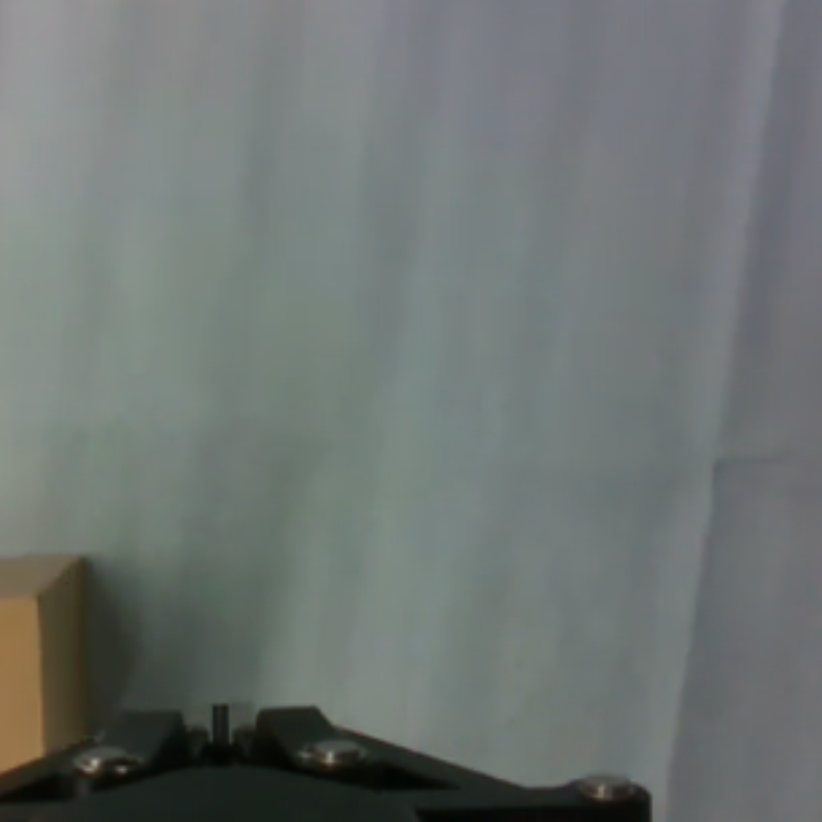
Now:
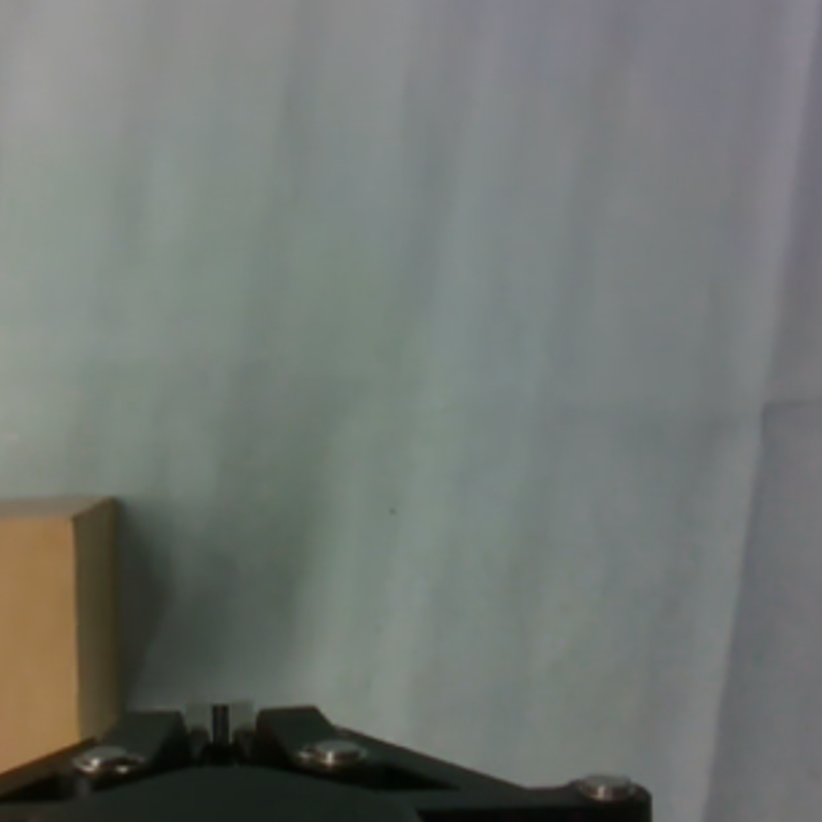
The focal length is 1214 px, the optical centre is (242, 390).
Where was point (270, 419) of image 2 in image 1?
[234, 479]
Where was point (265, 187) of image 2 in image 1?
[227, 252]
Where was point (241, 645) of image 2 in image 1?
[206, 699]
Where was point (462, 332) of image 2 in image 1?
[420, 394]
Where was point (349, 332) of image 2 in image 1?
[310, 394]
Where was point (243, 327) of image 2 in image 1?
[207, 390]
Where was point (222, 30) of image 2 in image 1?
[184, 98]
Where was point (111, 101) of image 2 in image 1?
[76, 167]
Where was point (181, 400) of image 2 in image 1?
[147, 461]
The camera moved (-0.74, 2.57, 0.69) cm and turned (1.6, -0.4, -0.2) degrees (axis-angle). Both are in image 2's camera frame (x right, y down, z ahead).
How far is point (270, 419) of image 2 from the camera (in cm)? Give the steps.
Match in image 1: (234, 479)
Lens distortion: small
Corrected for the turn = (234, 479) rotated by (-1.6, 0.4, 0.2) degrees = (242, 513)
Disparity in y = 513 - 419 = 94 px
Pixels from centre = 513 - 390 = 123 px
Depth = (focal length * move down - pixels from centre * move ahead) / disparity = (1214 * 2.57 - 123 * 0.69) / 94 = (3119.98 - 84.87) / 94 = 3035.11 / 94 = 32.3 cm
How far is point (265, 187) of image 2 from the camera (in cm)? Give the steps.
Match in image 1: (227, 252)
Lens distortion: small
Corrected for the turn = (227, 252) rotated by (-1.6, 0.4, 0.2) degrees = (236, 286)
Disparity in y = 286 - 187 = 99 px
Pixels from centre = 286 - 390 = -104 px
Depth = (focal length * move down - pixels from centre * move ahead) / disparity = (1214 * 2.57 - (-104) * 0.69) / 99 = (3119.98 - (-71.76)) / 99 = 3191.74 / 99 = 32.2 cm
